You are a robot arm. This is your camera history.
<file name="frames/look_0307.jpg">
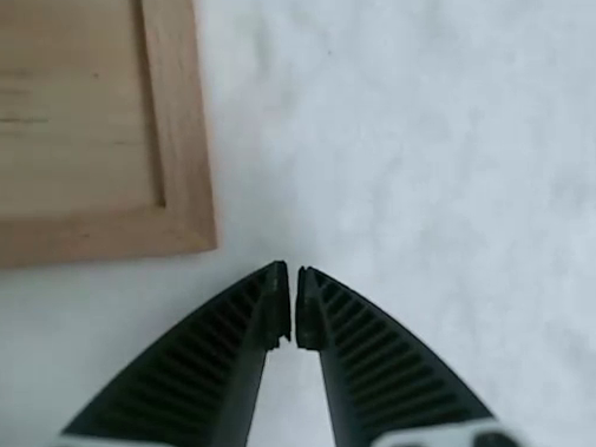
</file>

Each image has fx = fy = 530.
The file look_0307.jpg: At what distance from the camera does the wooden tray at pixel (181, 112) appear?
116 mm.
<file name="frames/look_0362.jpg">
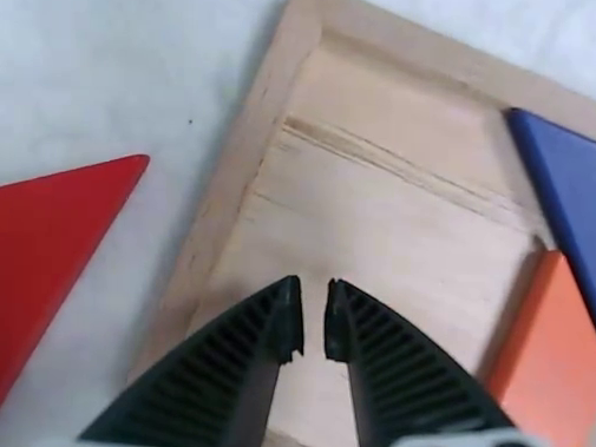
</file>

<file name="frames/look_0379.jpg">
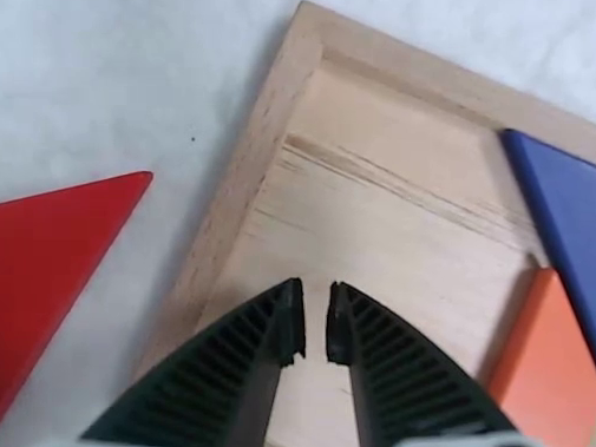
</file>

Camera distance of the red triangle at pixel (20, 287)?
139 mm.
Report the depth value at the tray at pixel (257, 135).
136 mm.
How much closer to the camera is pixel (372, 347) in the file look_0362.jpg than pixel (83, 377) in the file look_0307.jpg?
31 mm.
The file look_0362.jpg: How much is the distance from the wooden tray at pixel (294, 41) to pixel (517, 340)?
94 mm.
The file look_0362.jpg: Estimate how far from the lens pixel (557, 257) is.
131 mm.
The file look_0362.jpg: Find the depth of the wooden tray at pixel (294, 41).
134 mm.
